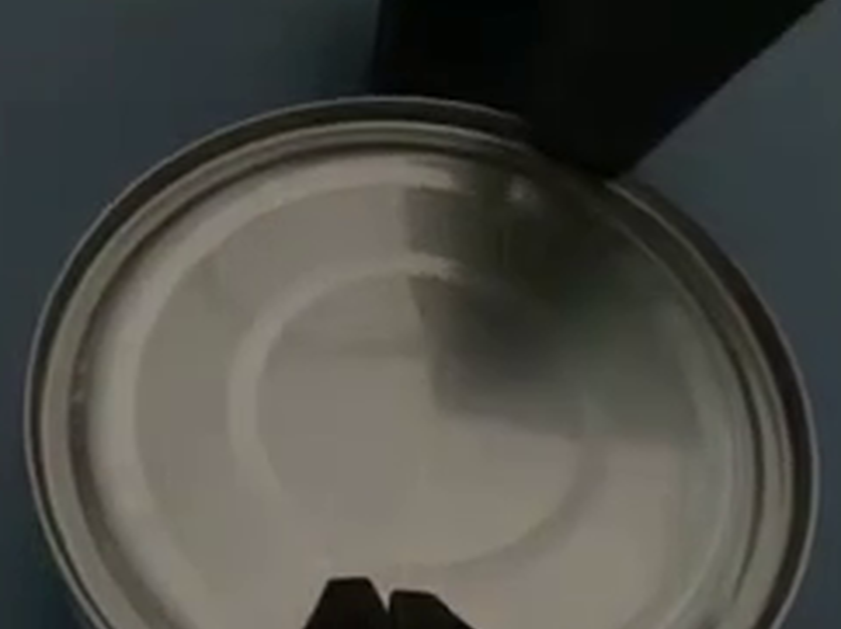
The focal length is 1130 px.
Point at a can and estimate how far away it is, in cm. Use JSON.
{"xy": [415, 373], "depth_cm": 12.4}
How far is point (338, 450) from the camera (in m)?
0.12
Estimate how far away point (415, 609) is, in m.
0.10
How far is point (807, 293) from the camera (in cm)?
17.5
